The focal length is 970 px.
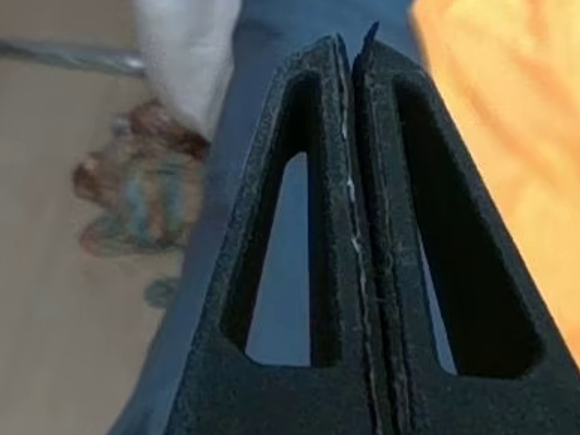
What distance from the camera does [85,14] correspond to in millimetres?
1807

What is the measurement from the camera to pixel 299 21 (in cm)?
71.4

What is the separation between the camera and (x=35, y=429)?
123.2 centimetres

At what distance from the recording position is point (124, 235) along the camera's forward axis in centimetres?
141.6

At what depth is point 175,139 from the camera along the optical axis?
148.0 centimetres

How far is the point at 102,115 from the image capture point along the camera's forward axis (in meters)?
1.58

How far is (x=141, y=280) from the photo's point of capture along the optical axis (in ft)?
4.52

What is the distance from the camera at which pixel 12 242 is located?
4.642 ft
